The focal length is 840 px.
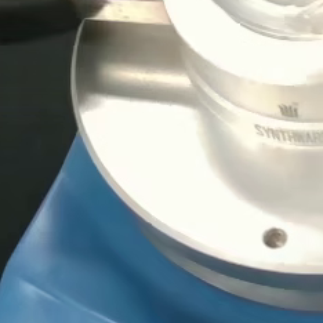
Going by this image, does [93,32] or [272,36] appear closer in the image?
[272,36]

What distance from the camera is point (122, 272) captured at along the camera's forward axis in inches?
9.66

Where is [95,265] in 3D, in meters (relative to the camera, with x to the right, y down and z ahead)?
(-0.019, 0.030, 0.248)

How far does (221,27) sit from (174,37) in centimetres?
3.1

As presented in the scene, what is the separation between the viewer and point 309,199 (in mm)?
206

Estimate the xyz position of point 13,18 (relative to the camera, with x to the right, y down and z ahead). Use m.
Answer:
(-0.040, -0.039, 0.235)

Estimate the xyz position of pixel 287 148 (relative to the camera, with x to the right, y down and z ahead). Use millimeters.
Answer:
(32, -3, 214)

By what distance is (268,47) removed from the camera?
199 millimetres

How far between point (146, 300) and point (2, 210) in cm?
9.5

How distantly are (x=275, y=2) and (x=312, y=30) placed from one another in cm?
1.1

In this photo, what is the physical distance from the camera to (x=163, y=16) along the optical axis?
225 millimetres

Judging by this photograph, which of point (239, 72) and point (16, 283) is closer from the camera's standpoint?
point (239, 72)

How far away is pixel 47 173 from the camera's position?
0.318 m

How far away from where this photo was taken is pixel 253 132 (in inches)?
8.44

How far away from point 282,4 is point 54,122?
6.18 inches

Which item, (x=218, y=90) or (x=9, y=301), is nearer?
(x=218, y=90)

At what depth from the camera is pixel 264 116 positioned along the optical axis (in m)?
0.209

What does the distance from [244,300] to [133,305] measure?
0.103 feet

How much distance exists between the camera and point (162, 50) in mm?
234

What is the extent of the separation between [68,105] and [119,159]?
11.5 centimetres

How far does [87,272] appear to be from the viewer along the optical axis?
0.811ft
